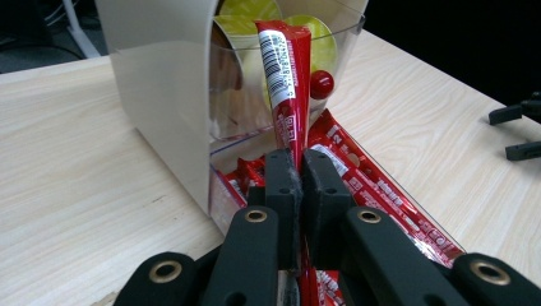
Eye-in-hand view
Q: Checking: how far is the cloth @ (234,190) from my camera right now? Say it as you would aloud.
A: not in the image
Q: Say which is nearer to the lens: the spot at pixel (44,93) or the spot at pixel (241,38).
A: the spot at pixel (241,38)
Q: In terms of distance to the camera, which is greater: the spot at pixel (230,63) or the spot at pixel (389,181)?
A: the spot at pixel (389,181)
